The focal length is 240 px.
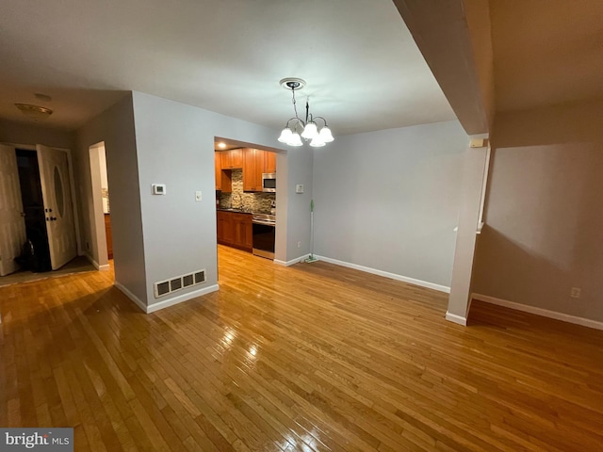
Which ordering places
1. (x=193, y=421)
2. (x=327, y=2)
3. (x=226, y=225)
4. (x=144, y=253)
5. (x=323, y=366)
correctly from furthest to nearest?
1. (x=226, y=225)
2. (x=144, y=253)
3. (x=323, y=366)
4. (x=193, y=421)
5. (x=327, y=2)

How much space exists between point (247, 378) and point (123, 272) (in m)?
2.45

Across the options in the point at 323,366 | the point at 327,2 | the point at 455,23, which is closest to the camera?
the point at 455,23

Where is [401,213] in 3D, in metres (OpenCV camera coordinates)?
(1.61, -0.20, 3.88)

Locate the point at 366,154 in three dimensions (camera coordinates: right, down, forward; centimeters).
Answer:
(110, -122, 414)

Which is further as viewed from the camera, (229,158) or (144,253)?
(229,158)

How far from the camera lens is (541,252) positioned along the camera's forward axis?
117 inches

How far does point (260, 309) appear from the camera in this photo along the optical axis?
2.94 m

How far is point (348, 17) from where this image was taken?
135 cm

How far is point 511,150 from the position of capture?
3055 mm

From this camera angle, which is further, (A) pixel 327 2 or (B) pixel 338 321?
(B) pixel 338 321

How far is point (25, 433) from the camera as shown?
1.43 meters

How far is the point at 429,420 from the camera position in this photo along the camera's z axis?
5.16 feet

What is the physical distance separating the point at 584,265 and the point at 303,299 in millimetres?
3269

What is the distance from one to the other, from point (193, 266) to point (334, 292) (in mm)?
1963

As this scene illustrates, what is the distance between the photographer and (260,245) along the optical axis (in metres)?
5.16

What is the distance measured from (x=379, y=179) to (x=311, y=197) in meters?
1.42

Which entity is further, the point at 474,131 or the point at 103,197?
the point at 103,197

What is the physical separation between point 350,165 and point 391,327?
2.77m

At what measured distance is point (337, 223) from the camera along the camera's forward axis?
4.63 m

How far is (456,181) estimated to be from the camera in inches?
133

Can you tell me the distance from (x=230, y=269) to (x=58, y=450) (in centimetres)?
301

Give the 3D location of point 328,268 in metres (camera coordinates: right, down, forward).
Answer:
(0.50, 0.79, 4.48)
